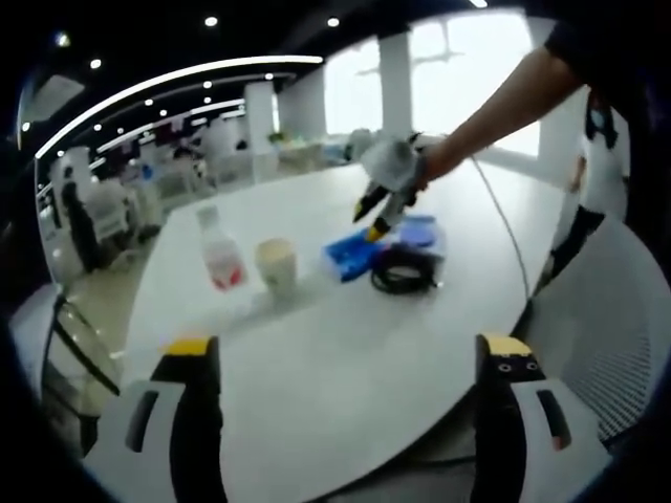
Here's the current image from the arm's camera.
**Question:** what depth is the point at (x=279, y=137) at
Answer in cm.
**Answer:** About 330.5 cm

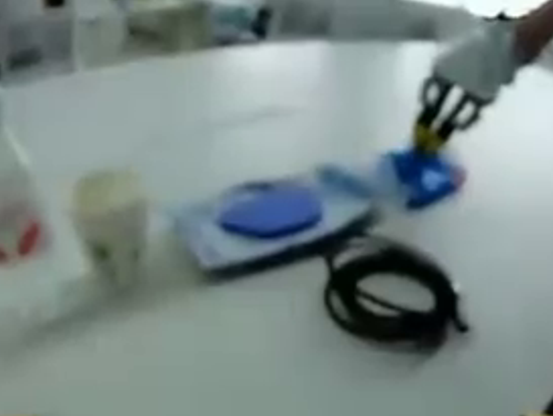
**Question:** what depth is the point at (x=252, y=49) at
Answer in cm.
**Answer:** About 123.7 cm

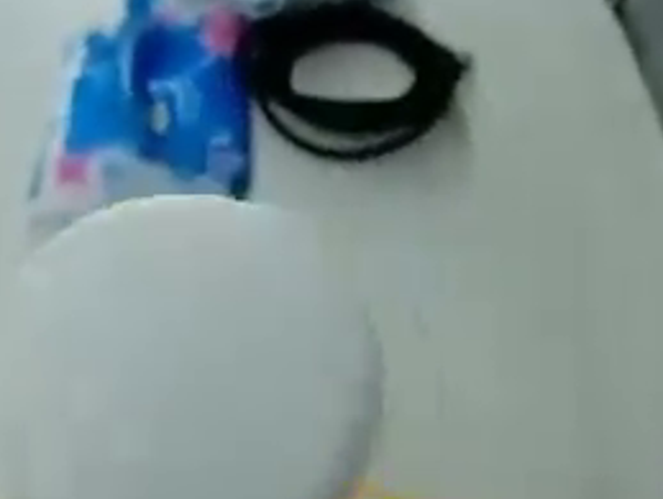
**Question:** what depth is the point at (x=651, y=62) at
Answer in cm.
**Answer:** About 34.4 cm

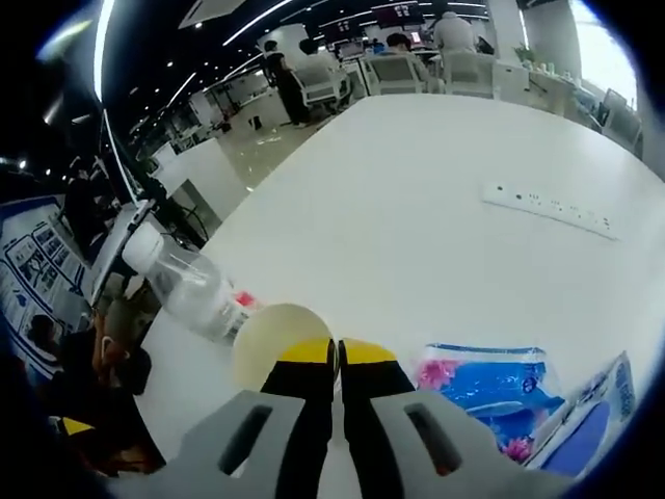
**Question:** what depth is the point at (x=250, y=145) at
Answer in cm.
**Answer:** About 356.6 cm

